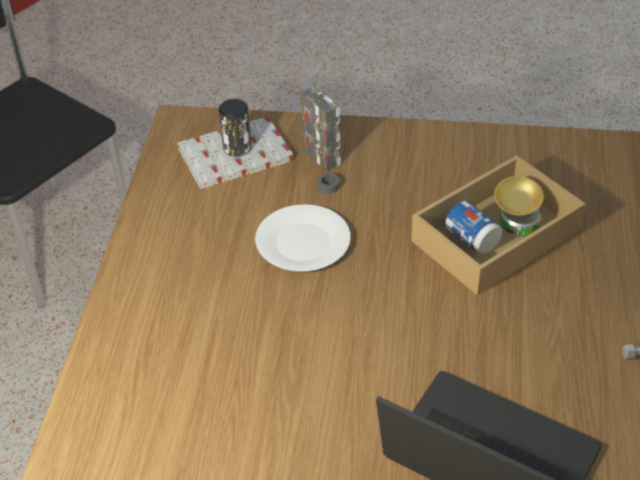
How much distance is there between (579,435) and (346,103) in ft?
7.471

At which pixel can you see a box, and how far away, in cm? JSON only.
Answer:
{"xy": [320, 128], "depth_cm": 237.7}

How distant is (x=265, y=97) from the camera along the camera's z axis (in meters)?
4.024

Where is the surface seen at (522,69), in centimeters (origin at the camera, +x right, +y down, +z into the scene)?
(77.1, -64.9, 411.1)

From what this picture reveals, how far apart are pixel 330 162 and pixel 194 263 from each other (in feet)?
1.335

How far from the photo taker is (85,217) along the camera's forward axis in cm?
358.0

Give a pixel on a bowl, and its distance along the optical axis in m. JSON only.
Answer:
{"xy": [518, 195], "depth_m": 2.297}

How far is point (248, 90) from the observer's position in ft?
13.311

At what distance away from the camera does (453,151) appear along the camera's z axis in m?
2.482

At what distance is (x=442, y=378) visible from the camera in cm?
200.1

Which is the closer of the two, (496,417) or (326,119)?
(496,417)

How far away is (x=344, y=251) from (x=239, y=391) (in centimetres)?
39.8

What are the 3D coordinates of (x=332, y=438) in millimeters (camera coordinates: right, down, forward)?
(22, 354, 1926)

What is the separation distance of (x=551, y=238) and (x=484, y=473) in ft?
2.189

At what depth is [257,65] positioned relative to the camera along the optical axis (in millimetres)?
4170

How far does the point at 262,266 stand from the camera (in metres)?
2.234

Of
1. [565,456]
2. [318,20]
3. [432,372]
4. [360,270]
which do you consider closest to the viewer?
[565,456]

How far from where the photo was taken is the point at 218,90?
4061 mm

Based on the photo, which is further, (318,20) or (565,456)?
(318,20)
